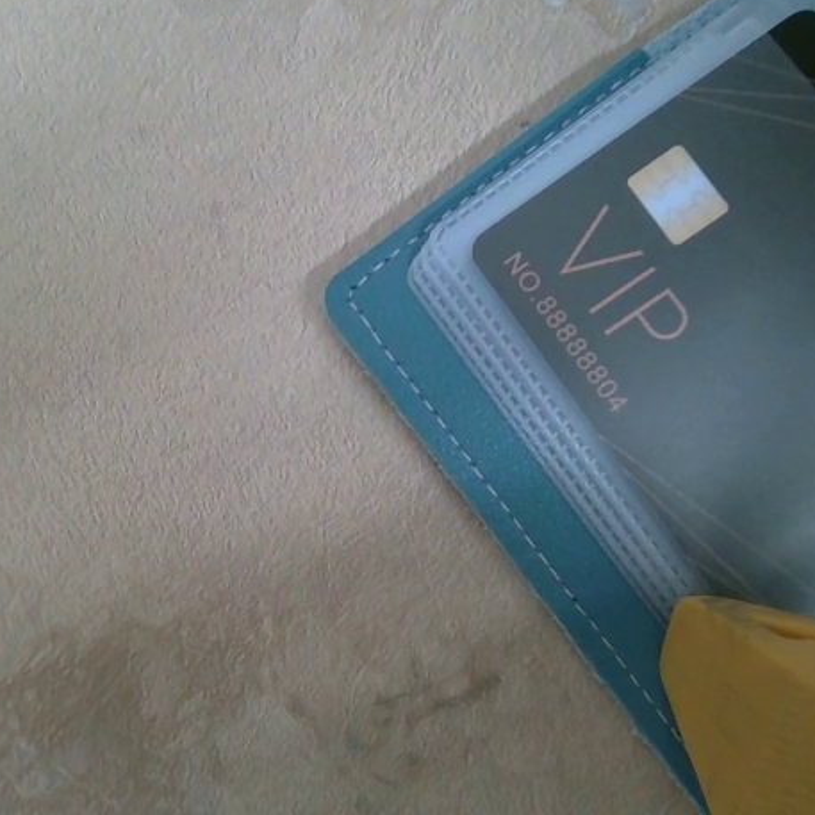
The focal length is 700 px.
**Question:** Is the dark grey VIP card rightward of where the gripper currently is?
**Answer:** yes

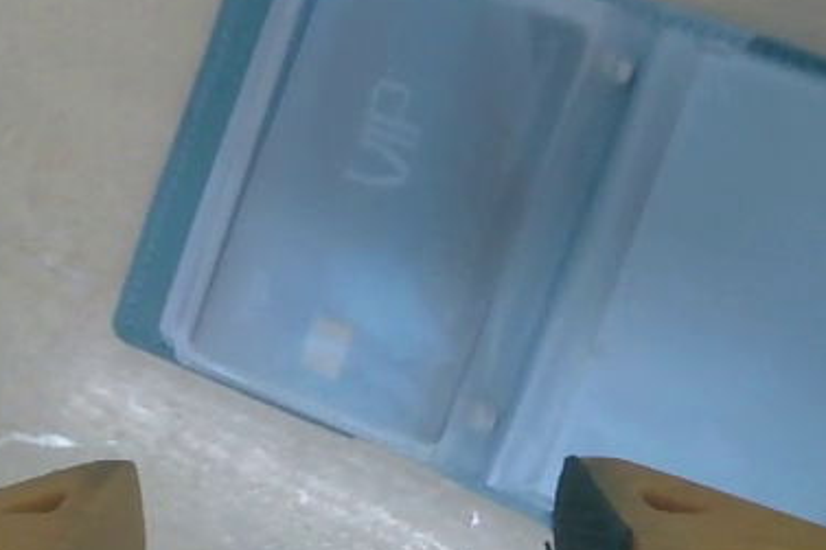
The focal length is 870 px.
**Question:** Is the open wallet at (616, 250) rightward of where the gripper currently is?
**Answer:** yes

